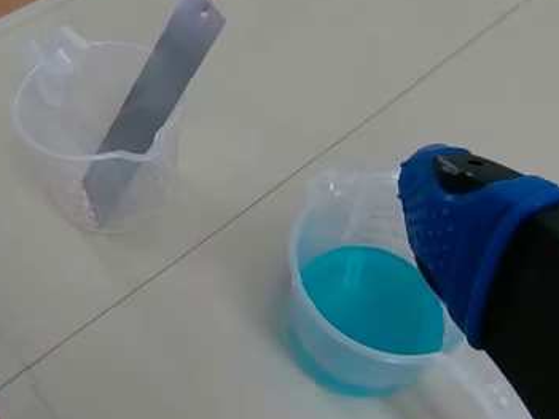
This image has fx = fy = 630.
In camera coordinates, the spot at pixel x=150, y=362 has a depth of 0.340 m.
Between the spot at pixel x=340, y=109 and the spot at pixel x=228, y=306, the distance is 0.171 m.
The distance from the camera to the spot at pixel x=527, y=148 minus the distance to the spot at pixel x=121, y=56 comes out to 0.076 m.
Seen from the camera, the spot at pixel x=5, y=219 lies at a depth of 0.383 m.
From the lens, the spot at pixel x=340, y=109 is about 0.449 m away.
Along the camera's viewing axis, the spot at pixel x=174, y=219 is 0.391 m out.
The camera sees the spot at pixel x=228, y=306 at a depth of 0.361 m.
